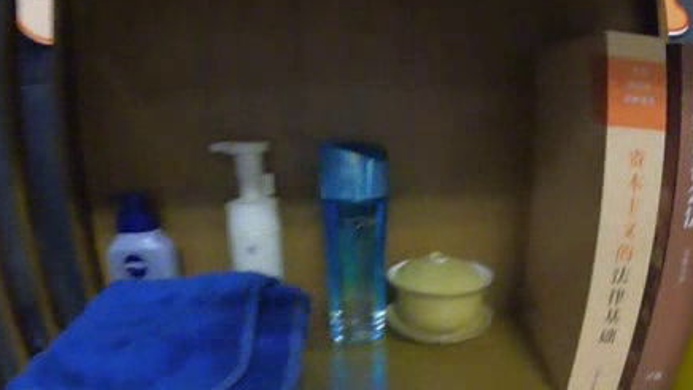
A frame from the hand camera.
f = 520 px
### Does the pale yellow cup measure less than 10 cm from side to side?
Yes.

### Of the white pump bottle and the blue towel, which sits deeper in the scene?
The white pump bottle.

